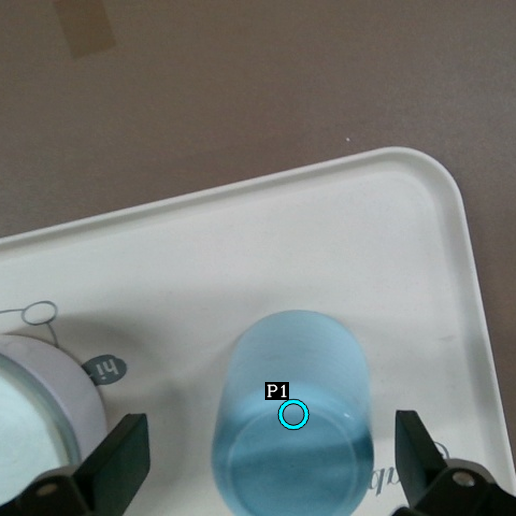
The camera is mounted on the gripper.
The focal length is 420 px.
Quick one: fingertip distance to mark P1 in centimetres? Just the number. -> 3.4
